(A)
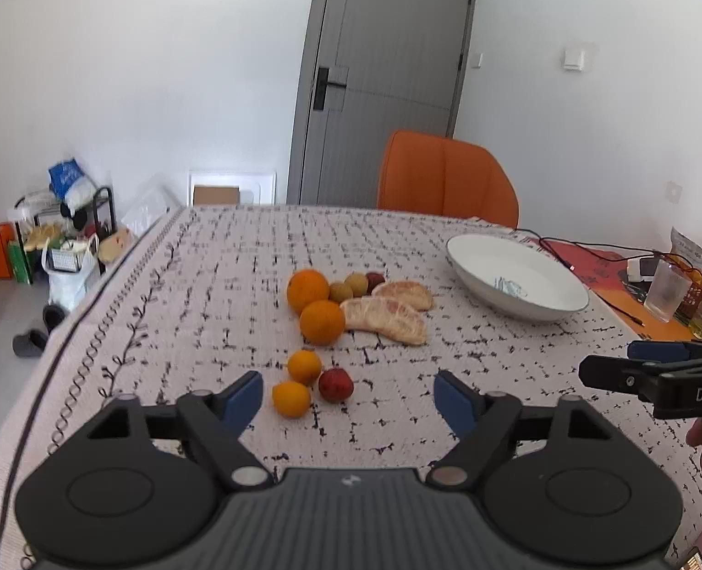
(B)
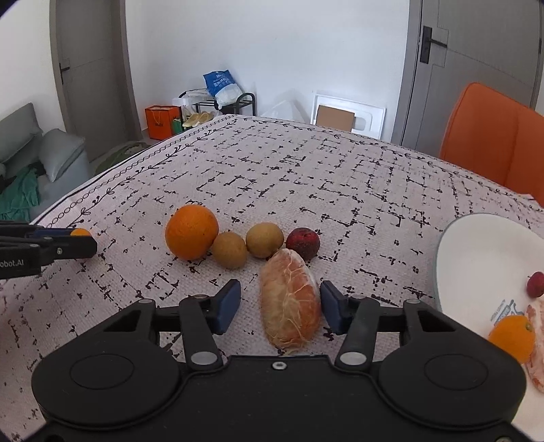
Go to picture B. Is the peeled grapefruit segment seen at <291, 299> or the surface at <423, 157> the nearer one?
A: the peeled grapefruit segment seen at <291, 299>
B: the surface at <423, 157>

A

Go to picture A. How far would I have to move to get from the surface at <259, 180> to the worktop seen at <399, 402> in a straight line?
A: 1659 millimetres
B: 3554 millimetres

A

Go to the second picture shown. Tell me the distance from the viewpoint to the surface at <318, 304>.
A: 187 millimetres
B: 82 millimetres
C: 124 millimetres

C

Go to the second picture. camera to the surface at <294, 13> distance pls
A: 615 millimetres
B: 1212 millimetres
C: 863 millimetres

B

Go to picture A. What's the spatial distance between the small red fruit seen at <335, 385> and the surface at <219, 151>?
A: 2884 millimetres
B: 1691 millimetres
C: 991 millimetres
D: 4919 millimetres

B

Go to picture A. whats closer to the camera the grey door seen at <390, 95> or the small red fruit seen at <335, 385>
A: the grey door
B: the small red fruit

B

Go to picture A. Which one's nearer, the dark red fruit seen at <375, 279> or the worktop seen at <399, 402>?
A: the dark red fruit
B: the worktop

B

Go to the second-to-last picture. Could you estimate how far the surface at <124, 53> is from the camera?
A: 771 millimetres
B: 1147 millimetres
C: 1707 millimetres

B

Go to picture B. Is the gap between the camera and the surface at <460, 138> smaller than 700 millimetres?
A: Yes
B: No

A

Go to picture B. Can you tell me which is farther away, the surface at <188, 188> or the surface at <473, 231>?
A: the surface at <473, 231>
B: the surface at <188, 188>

B

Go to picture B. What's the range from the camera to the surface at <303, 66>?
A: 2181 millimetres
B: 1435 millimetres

B

